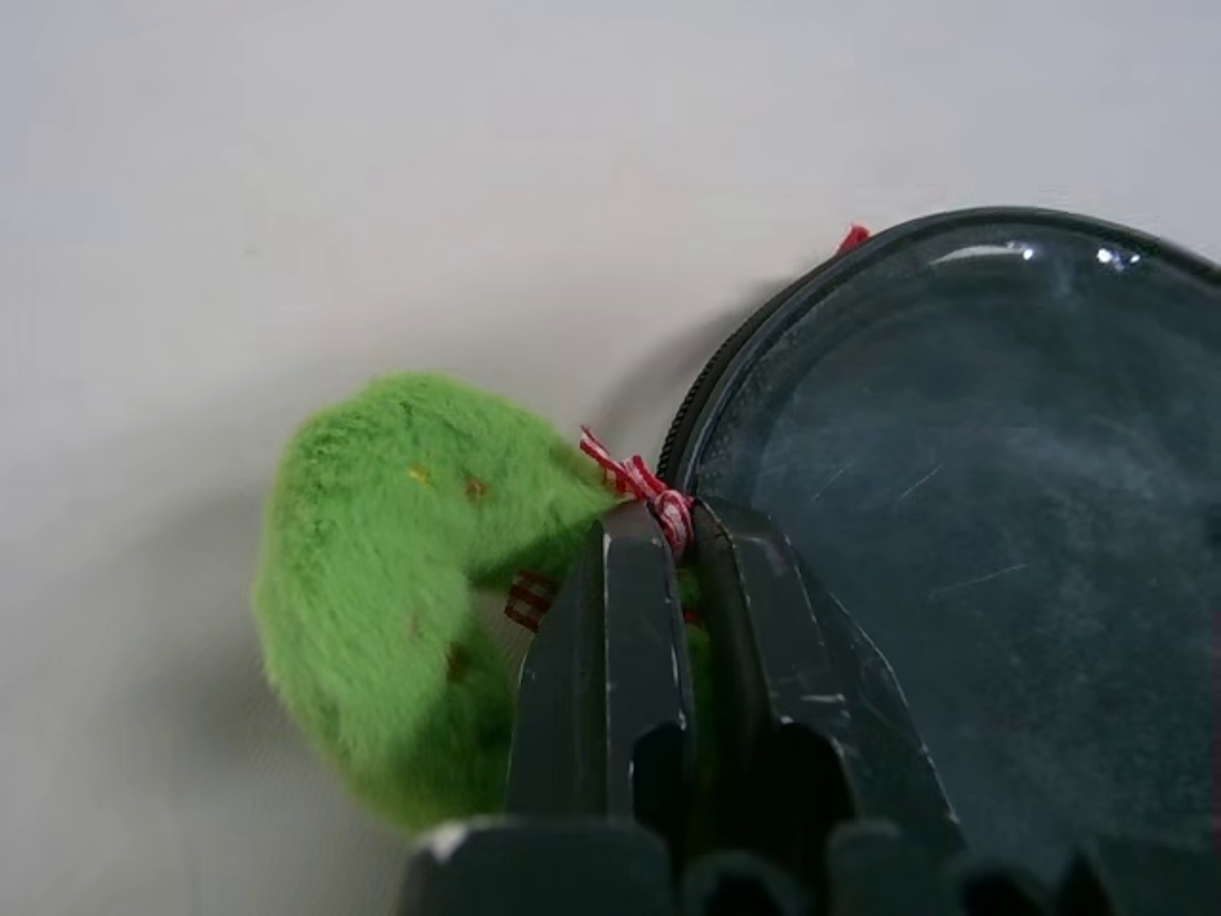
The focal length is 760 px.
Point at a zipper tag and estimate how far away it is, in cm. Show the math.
Location: (411, 554)
Edges: (336, 765), (486, 392)
Size in the image = sqrt((486 - 336)^2 + (765 - 392)^2) = 402 px
Physical size ≈ 5.0 cm
Distance from the camera = focal length * physical size / size in the image = 760 * 5.0 / 402 = 9.5 cm
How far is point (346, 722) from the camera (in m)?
0.079
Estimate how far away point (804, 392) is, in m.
0.123
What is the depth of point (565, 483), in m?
0.104
